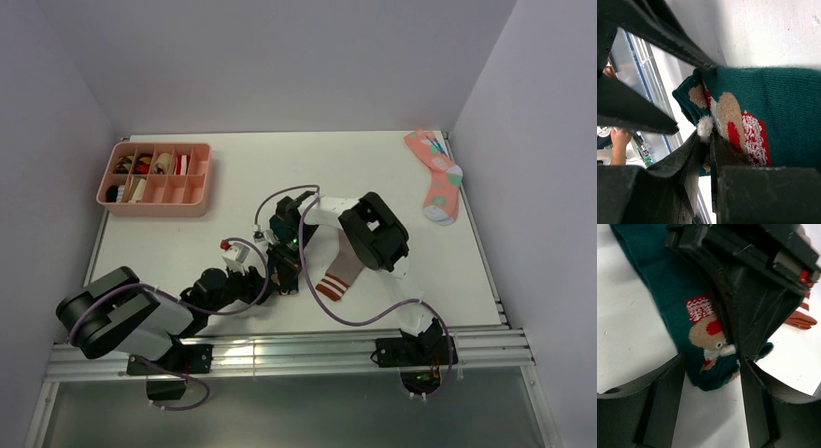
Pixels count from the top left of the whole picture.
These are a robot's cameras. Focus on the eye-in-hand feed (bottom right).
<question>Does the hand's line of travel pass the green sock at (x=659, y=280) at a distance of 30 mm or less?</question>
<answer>nope</answer>
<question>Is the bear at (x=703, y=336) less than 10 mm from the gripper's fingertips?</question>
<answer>nope</answer>
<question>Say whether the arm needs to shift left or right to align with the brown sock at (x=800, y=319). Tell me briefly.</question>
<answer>Right!</answer>
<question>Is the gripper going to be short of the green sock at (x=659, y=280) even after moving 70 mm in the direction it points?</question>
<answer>nope</answer>
